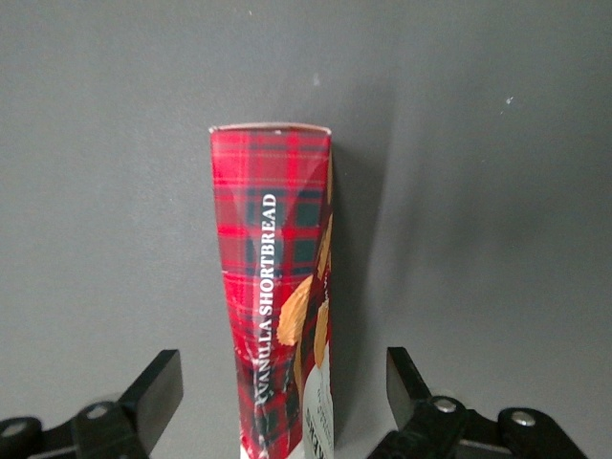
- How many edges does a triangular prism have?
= A triangular prism has nine edges.
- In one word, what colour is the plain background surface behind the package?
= Grey
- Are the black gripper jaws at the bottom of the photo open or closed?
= The gripper jaws are open.
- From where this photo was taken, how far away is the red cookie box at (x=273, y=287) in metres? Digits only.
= 0.121
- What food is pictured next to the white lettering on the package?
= Golden shortbread biscuits
